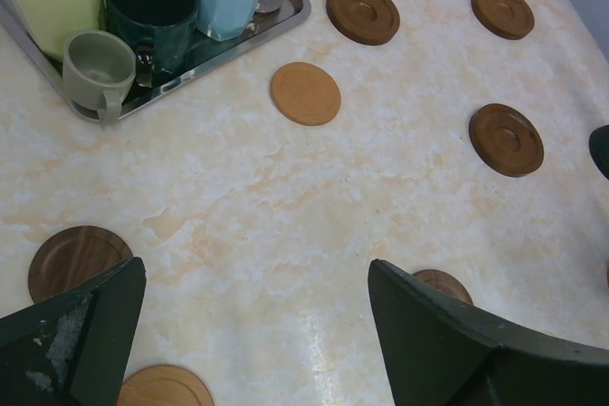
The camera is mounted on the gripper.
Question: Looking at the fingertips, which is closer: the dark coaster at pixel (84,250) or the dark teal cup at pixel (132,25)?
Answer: The dark coaster

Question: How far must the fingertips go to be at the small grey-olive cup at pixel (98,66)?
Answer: 33.8 cm

